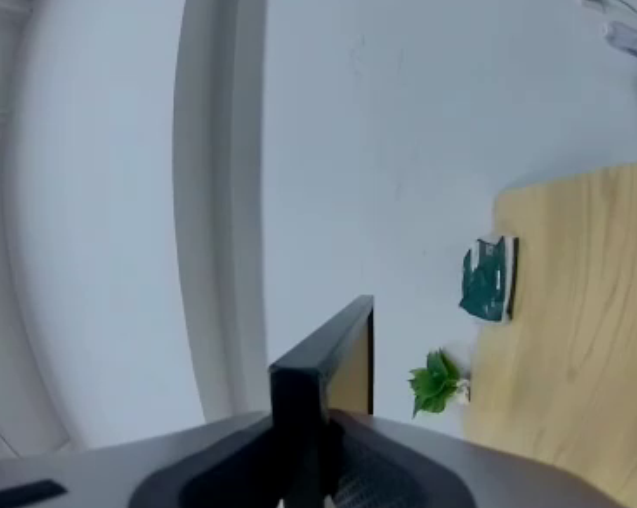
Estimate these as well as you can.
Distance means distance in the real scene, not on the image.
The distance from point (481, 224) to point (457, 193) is 9.5 centimeters.
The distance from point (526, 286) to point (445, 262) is 22.4 centimeters.
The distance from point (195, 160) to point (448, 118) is 65.1 centimeters.
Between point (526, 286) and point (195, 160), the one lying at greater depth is point (195, 160).
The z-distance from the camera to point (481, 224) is 57.7 centimeters.
